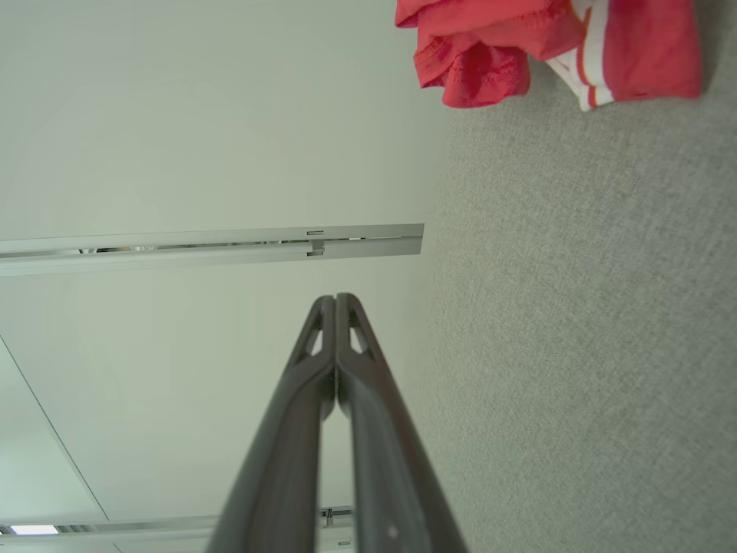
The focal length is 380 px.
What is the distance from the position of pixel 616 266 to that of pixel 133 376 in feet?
3.571

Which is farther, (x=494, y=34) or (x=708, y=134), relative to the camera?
(x=494, y=34)

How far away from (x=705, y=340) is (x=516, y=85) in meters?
0.137

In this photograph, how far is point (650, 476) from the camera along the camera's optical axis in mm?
158

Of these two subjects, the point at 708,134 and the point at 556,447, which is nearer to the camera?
the point at 708,134

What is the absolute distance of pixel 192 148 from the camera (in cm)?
67.4

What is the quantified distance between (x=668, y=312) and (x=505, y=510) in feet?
0.605

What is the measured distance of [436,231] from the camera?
38.6 cm

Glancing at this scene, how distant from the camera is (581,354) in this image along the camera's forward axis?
19.1cm

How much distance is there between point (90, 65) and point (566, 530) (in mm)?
851

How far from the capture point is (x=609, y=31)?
0.139 m

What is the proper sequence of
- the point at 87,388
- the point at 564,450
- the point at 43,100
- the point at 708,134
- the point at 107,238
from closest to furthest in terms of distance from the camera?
the point at 708,134
the point at 564,450
the point at 43,100
the point at 107,238
the point at 87,388

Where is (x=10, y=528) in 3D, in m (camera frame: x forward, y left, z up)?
(1.147, 1.272, -0.905)

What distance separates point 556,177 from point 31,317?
43.24 inches

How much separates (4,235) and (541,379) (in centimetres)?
100.8

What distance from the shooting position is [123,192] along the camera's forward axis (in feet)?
2.283

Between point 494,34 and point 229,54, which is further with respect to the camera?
point 229,54

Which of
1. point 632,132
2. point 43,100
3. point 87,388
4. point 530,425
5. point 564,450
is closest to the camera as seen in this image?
point 632,132

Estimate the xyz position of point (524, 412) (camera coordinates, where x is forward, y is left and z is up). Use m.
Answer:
(0.237, -0.092, -0.081)

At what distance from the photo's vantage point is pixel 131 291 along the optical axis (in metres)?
0.806

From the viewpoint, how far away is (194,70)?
0.610 meters

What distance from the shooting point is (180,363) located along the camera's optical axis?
930mm

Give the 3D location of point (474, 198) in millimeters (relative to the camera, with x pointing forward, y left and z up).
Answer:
(297, -79, 59)
